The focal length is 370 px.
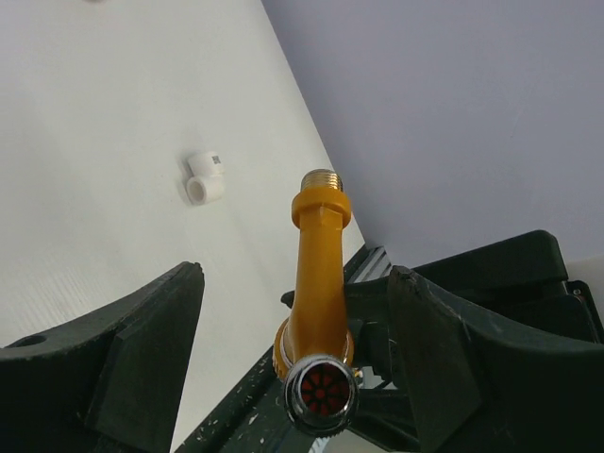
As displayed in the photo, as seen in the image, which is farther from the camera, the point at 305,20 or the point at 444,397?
the point at 305,20

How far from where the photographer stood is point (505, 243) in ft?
0.535

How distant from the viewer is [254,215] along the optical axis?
518mm

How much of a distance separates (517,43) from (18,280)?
71.4cm

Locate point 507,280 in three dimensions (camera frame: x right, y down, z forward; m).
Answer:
(0.087, 0.022, 0.157)

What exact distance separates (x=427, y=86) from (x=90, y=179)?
1.865 ft

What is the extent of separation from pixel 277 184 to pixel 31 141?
0.330 meters

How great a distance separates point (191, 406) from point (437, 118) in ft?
1.979

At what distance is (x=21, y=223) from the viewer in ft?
0.966

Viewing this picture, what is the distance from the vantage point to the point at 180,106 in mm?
463

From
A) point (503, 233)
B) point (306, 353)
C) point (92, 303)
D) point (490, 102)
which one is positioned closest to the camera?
point (306, 353)

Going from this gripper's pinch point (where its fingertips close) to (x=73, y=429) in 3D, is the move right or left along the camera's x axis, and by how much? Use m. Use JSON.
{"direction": "left", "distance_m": 0.038}

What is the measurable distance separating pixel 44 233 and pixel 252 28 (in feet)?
1.657

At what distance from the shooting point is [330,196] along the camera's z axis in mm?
160

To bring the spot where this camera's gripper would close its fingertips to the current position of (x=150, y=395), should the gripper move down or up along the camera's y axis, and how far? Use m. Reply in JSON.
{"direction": "down", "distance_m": 0.026}

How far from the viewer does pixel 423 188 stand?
72.8 cm

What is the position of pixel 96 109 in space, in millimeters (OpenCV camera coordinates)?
(-209, -120, 372)

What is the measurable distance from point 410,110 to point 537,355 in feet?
2.281

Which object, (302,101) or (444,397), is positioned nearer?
(444,397)

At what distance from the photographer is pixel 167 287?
0.376 ft

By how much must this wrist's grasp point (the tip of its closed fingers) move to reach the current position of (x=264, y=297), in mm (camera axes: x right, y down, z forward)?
(-47, 73, 344)

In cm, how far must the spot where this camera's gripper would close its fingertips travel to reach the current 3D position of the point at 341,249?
2.3

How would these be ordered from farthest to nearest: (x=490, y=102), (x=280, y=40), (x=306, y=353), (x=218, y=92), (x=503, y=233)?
(x=280, y=40) > (x=503, y=233) > (x=490, y=102) > (x=218, y=92) > (x=306, y=353)

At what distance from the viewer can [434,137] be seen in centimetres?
68.7

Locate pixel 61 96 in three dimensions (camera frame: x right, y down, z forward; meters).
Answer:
(-0.228, -0.125, 0.347)

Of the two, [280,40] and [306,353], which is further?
[280,40]

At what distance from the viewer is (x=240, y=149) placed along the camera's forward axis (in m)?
0.532
